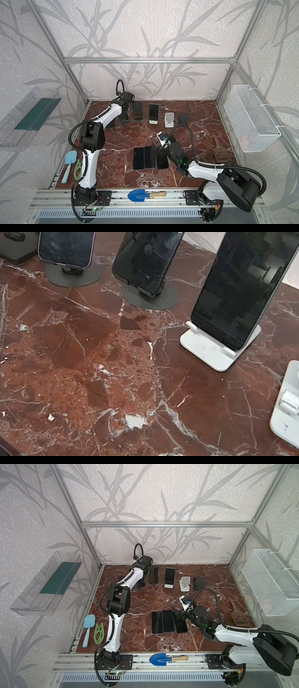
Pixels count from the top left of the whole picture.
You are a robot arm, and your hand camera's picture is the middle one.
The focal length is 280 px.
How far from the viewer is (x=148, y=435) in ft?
0.861

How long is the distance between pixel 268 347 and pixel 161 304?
0.152 m

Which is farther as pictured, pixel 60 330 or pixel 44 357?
pixel 60 330

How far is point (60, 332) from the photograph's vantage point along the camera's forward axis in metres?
0.334

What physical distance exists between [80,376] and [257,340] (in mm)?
234

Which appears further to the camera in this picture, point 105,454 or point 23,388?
point 23,388

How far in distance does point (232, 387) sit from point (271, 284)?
0.362 feet

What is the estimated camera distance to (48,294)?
1.239 feet

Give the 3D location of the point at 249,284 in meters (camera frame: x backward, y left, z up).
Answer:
(-0.288, -0.103, 0.058)

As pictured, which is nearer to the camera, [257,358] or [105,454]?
[105,454]

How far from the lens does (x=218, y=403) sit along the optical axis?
29.8 centimetres

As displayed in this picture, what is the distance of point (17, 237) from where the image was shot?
0.398 meters

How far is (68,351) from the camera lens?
1.036 ft

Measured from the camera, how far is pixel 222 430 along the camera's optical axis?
27.8 centimetres

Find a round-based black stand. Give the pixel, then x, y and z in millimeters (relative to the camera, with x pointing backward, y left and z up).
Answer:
(72, 277), at (-412, 117, 94)

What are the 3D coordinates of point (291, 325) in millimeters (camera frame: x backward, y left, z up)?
(-408, -204, 26)

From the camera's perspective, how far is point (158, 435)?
26.4cm

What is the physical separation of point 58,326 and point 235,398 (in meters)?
0.221
